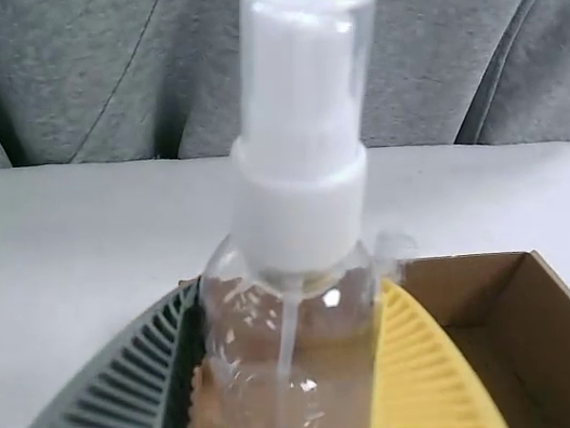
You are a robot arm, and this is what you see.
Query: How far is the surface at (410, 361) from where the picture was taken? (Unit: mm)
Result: Approx. 95 mm.
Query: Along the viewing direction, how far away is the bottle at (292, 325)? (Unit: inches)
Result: Approx. 3.9 in.
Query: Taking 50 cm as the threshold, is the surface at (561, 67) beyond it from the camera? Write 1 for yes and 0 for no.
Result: 0
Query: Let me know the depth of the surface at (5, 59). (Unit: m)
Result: Approx. 0.290 m.
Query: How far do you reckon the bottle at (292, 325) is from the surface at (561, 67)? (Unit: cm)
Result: Approx. 33.7 cm.
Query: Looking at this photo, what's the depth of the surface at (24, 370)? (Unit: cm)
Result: Approx. 22.4 cm.
